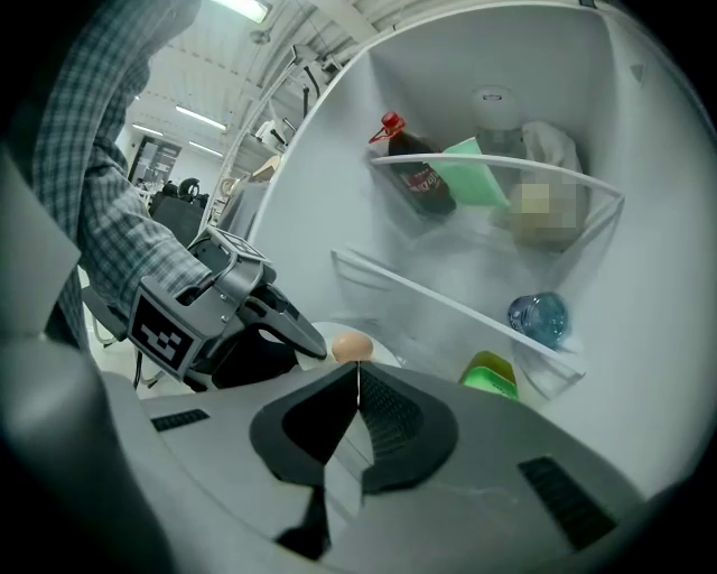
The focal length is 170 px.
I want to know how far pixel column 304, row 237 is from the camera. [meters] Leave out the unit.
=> 0.279
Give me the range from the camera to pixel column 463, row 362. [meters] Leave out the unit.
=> 0.375
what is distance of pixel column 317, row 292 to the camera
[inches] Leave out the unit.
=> 13.7
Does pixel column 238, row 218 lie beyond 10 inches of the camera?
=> yes
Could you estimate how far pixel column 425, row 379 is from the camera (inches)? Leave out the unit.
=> 3.1
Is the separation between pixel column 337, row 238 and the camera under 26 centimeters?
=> no
